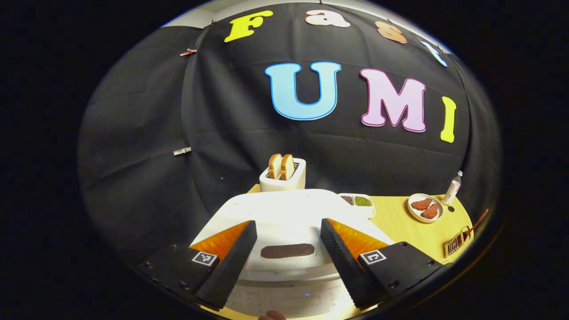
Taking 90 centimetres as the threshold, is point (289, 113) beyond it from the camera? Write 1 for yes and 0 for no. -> 0
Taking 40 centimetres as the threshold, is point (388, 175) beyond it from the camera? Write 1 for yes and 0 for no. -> 1
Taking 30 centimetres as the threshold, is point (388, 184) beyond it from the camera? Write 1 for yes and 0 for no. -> 1
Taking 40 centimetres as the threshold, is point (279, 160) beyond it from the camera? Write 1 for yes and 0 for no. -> 1
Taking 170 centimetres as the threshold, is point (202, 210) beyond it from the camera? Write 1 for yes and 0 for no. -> 0
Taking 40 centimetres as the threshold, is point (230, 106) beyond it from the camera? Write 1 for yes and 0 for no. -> 1
